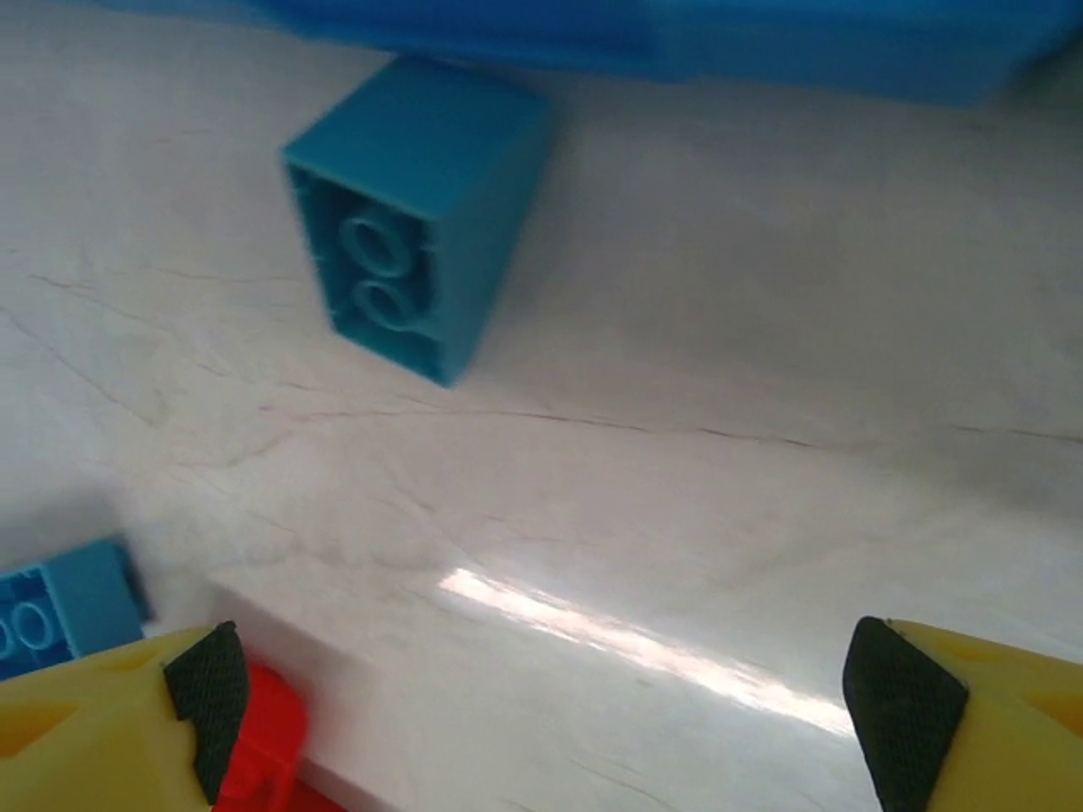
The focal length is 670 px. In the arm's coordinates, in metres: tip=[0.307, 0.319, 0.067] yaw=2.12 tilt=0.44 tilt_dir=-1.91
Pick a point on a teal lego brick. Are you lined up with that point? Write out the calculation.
Teal lego brick: at (415, 237)
Spot straight below the gripper: (614, 541)
Gap right in the picture: about -0.030 m
Gap up in the picture: about 0.062 m
Picture right, in the arm's axes = (cos(yaw), sin(yaw)) = (cos(2.12), sin(2.12)) = (-0.522, 0.853)
Picture up, in the arm's axes = (-sin(yaw), cos(yaw)) = (-0.853, -0.522)
Move = gap right * picture right + gap up * picture up = -0.030 * (-0.522, 0.853) + 0.062 * (-0.853, -0.522) = (-0.037, -0.058) m
Target = tip + move = (0.307, 0.319) + (-0.037, -0.058) = (0.270, 0.261) m
Distance to move = sqrt((-0.037)^2 + (-0.058)^2) = 0.069 m
Lined up (within 0.02 m)? 0.069 >= 0.02, so no
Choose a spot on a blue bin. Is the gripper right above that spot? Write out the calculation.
Blue bin: at (677, 43)
Spot straight below the gripper: (614, 541)
Gap right in the picture: about 0.017 m
Gap up in the picture: about 0.085 m
Picture right, in the arm's axes = (cos(yaw), sin(yaw)) = (cos(2.12), sin(2.12)) = (-0.522, 0.853)
Picture up, in the arm's axes = (-sin(yaw), cos(yaw)) = (-0.853, -0.522)
Move = gap right * picture right + gap up * picture up = 0.017 * (-0.522, 0.853) + 0.085 * (-0.853, -0.522) = (-0.081, -0.030) m
Target = tip + move = (0.307, 0.319) + (-0.081, -0.030) = (0.226, 0.289) m
Distance to move = sqrt((-0.081)^2 + (-0.030)^2) = 0.086 m
Lined up (within 0.02 m)? 0.086 >= 0.02, so no
